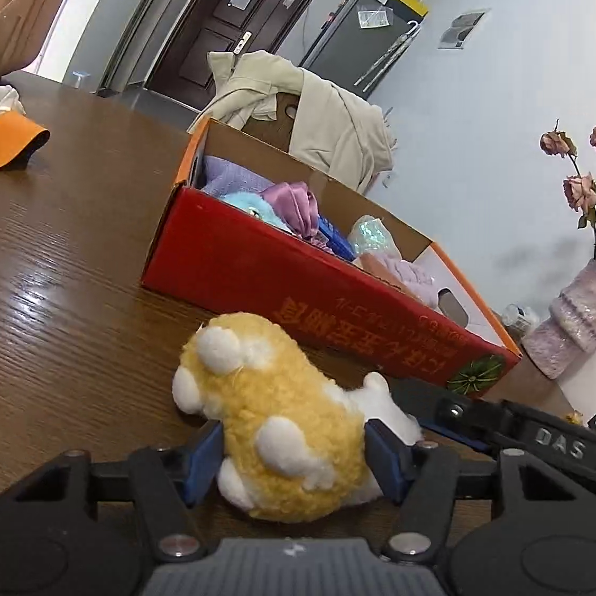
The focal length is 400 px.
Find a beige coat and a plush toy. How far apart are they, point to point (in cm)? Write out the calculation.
Beige coat: pixel (340, 134), depth ≈ 100.3 cm
Plush toy: pixel (293, 463), depth ≈ 13.1 cm
Offset across the image ≈ 61.2 cm
Depth offset = 100.3 − 13.1 = 87.2 cm
Distance = √(offset across the image² + depth offset²) = √(61.2² + 87.2²) = 106.5 cm
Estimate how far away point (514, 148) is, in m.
1.07
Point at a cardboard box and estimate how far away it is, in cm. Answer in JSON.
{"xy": [217, 257], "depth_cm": 21.9}
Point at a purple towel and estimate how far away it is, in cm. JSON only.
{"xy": [225, 176], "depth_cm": 34.5}
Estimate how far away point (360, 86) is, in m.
2.51
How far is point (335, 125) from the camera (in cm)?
99.2
